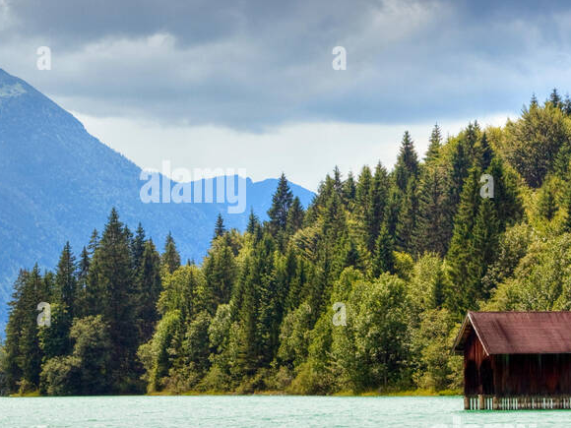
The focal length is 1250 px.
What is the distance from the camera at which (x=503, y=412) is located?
78411 mm

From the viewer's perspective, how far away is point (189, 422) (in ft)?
252

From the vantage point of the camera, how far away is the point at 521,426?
64850 mm

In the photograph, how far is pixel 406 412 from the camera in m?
80.0

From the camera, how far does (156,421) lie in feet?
257

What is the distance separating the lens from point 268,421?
74.3 meters

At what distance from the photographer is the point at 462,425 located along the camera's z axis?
6425 cm

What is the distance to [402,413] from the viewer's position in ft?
258
